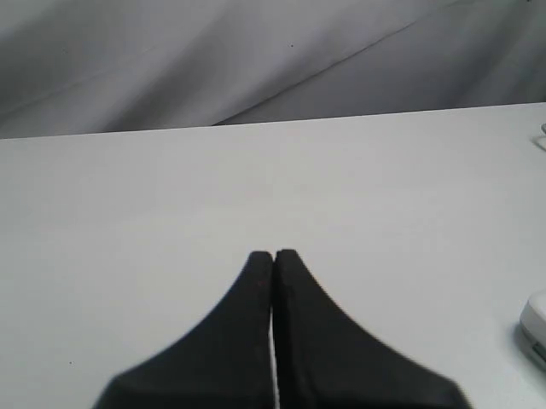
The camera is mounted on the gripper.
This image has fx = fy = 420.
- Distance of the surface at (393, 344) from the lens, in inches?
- 12.4 in
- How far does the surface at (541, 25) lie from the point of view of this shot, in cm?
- 94.3 cm
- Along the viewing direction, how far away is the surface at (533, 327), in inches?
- 12.1 in
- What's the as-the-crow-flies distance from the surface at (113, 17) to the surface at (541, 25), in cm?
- 90.5 cm
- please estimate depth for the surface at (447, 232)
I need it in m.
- 0.426 m
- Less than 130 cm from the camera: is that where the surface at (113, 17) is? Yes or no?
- Yes
